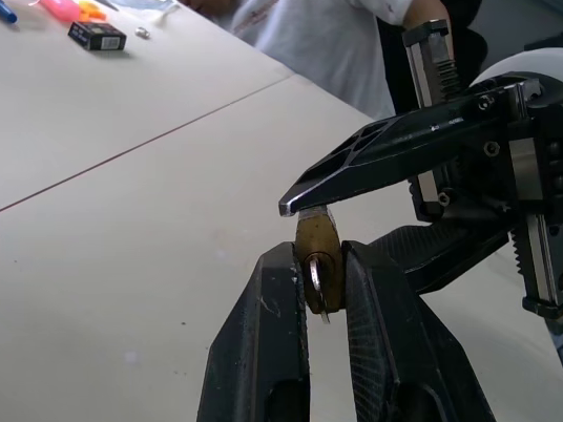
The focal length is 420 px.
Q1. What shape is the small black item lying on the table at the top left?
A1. A rectangular box

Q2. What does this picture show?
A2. Black robot gripper fingers hold a small brass-coloured object with a silver piece sticking out of it, above a pale table with a few small items at the far end.

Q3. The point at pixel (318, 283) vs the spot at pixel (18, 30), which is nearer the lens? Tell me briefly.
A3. The point at pixel (318, 283) is closer to the camera.

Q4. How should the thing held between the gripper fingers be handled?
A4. Grip it firmly by its sides

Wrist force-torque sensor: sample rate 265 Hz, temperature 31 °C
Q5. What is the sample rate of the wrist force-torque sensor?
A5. 265 Hz

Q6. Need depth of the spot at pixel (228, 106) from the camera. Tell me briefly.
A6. I'd estimate 42.3 cm.

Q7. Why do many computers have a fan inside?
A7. The fan moves air over the hot parts to keep them from overheating.

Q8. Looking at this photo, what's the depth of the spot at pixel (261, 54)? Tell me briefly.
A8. It's roughly 65.3 cm from the lens.

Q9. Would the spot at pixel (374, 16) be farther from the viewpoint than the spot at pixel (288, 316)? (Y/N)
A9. Y

